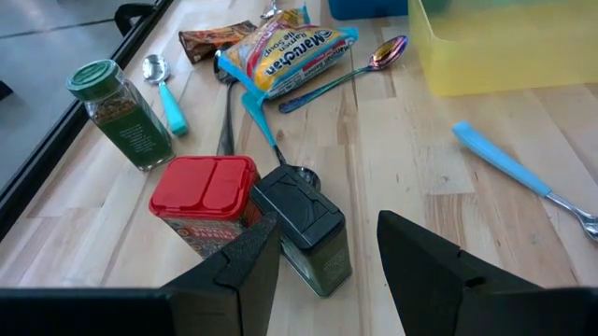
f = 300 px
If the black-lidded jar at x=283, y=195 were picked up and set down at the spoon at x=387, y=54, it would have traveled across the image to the right.
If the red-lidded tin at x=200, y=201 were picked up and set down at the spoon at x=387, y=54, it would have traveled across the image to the right.
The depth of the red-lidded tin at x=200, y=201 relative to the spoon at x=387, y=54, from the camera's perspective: closer.
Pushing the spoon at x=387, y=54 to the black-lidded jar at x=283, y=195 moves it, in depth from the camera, closer
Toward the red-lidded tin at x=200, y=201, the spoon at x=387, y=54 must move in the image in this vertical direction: down.
